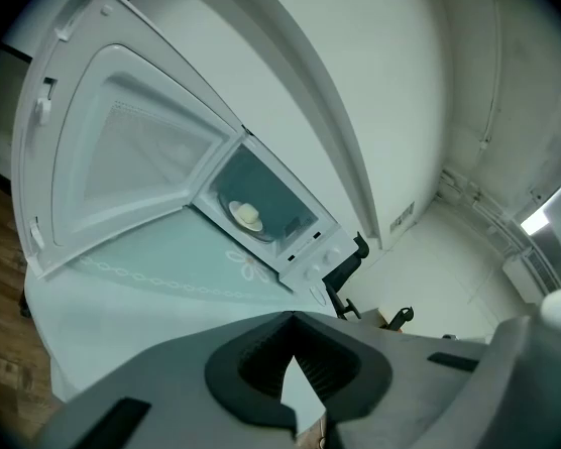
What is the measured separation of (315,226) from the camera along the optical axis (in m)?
0.412

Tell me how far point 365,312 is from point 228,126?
3.145 meters

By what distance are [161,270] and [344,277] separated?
1.544 meters

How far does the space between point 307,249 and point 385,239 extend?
7.957ft

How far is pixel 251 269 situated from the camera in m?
0.403

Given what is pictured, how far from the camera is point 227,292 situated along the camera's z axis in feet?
0.939

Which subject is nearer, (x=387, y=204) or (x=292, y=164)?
(x=292, y=164)

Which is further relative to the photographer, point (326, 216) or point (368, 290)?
point (368, 290)

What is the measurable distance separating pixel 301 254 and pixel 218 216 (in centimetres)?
25.6

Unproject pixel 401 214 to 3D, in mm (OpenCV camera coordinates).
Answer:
(1789, -184, 1889)

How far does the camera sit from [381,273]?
2.434 metres

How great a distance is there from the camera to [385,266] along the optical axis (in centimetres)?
244.7

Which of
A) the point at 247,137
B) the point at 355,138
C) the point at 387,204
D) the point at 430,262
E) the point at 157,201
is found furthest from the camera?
the point at 430,262

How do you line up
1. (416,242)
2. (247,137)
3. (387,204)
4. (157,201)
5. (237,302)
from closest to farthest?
(157,201), (237,302), (247,137), (387,204), (416,242)

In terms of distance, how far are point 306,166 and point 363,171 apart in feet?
1.548

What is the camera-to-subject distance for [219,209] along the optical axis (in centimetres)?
41.6

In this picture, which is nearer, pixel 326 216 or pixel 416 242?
pixel 326 216

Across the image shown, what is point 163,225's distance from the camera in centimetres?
27.9

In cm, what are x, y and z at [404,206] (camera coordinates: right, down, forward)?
(173.7, -29.2, 177.1)

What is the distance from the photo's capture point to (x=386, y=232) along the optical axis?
79.15 inches

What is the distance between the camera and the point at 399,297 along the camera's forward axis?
2043 mm

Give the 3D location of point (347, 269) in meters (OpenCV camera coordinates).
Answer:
(0.678, 0.457, 1.409)

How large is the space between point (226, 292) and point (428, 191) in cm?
313.3
